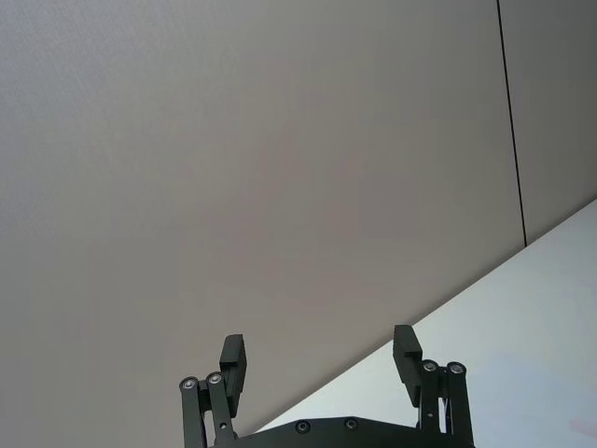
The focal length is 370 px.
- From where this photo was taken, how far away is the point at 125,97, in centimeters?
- Roughly 26.1 centimeters from the viewpoint.
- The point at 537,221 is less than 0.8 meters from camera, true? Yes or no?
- yes
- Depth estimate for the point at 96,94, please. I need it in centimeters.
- Close to 25.1 centimeters.
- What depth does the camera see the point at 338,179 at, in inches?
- That's 14.9 inches.
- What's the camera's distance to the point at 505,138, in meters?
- Somewhere near 0.528 meters.
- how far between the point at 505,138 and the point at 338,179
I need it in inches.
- roughly 12.2 inches
